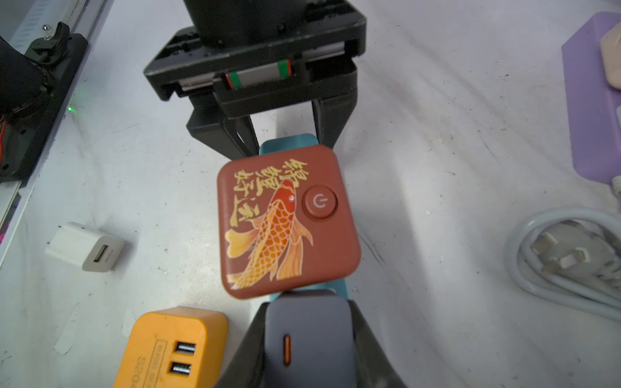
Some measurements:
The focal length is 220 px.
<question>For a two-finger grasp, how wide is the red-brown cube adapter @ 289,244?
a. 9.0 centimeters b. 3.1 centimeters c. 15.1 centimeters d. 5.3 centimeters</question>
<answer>d</answer>
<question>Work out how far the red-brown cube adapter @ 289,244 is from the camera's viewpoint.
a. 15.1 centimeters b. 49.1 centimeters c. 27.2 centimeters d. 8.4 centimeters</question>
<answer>d</answer>
